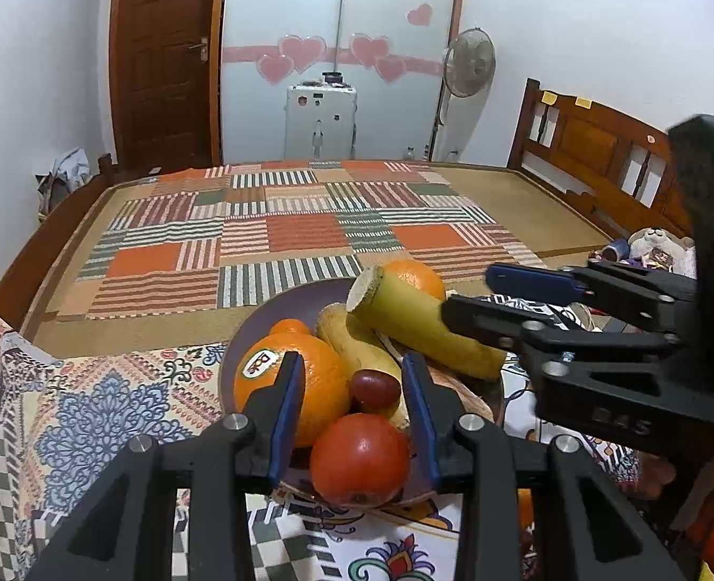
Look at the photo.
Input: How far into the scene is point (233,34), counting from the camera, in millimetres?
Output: 1336mm or so.
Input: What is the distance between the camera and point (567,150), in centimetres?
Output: 116cm from the camera.
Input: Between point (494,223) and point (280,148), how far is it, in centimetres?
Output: ~148cm
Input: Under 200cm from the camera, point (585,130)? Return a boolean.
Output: true
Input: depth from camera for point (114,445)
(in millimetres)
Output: The depth is 161mm.
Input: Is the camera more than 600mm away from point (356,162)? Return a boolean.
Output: true
